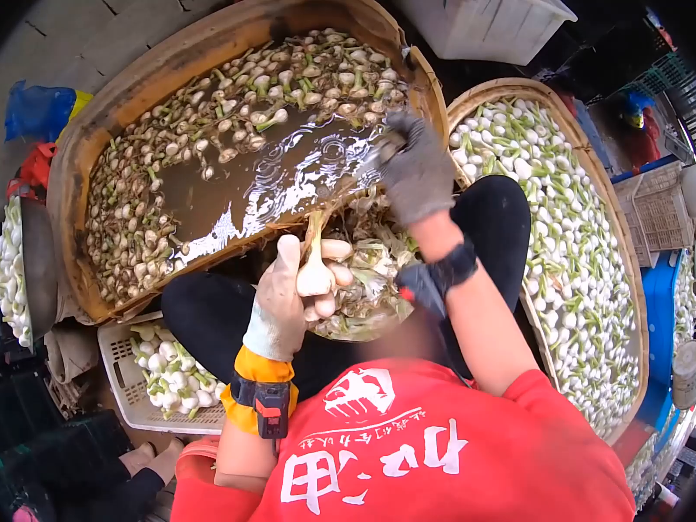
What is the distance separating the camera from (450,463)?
0.164m

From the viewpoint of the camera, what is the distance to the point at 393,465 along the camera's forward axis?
180mm

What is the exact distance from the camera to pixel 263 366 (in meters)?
0.261

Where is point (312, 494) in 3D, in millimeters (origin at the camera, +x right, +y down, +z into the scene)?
(-26, 181, 149)

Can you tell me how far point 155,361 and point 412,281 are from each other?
0.789 m

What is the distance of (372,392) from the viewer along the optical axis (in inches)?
10.87

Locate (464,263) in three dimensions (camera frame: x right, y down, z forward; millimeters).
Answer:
(121, 2, 262)

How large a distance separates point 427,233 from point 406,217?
0.027 m

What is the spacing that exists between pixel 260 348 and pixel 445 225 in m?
0.235

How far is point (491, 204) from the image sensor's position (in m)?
0.351

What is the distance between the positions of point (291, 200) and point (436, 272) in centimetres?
41.8

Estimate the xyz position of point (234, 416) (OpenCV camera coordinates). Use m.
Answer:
(-0.130, 0.178, 0.252)

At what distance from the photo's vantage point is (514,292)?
384 mm

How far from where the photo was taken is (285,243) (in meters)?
0.267

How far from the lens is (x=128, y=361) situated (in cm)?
63.2

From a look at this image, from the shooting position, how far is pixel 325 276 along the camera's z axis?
11.04 inches

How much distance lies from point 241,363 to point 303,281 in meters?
0.115

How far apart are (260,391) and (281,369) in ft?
0.163
